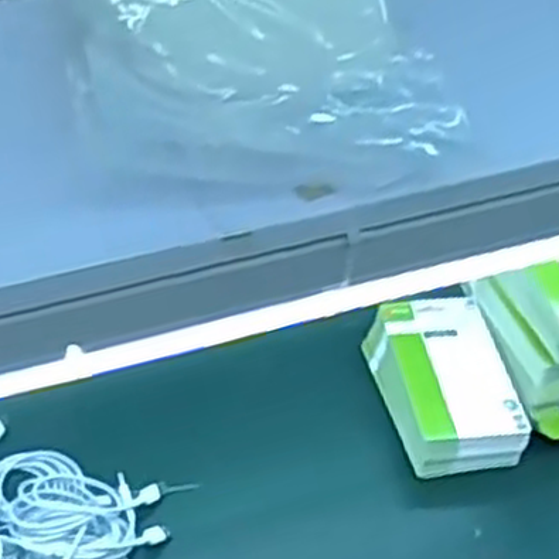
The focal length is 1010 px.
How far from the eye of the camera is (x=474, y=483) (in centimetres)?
102.0

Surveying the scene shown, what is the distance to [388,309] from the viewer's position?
40.99 inches

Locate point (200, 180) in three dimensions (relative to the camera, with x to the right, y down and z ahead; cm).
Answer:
(-4.1, -5.0, 52.8)

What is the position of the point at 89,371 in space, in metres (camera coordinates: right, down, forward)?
(-0.195, 0.095, 1.025)

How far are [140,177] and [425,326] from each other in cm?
53.3

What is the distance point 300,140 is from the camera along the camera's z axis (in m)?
0.53

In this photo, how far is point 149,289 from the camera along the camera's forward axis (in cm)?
54.4

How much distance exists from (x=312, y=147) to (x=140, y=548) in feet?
1.51

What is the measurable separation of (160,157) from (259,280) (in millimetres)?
85

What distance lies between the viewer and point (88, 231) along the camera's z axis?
0.54 m

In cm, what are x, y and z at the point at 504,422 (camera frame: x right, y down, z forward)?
(20.3, 13.1, 92.8)

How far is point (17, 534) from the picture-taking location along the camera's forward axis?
32.19 inches

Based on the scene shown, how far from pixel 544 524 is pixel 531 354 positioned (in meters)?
0.17

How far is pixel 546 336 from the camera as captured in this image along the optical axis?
92.2cm

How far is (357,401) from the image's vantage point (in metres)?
1.05

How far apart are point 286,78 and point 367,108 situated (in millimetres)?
45

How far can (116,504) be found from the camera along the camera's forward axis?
0.87 meters
